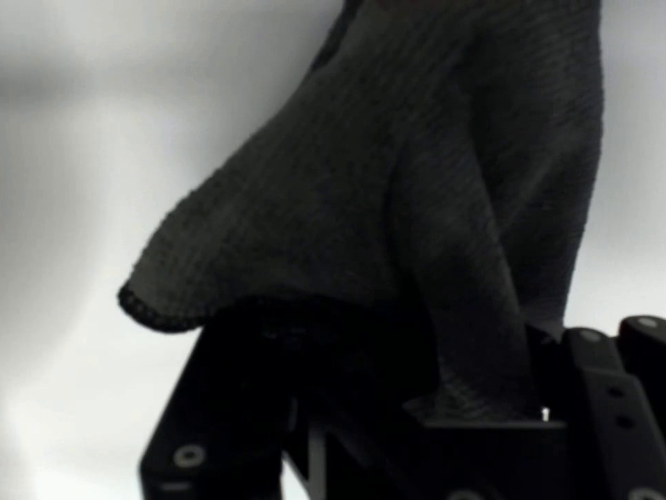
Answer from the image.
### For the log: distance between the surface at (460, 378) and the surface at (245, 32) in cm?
11.2 centimeters

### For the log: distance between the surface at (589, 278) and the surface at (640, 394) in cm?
10.4 centimeters

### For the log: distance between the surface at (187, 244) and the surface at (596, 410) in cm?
8.5 centimeters

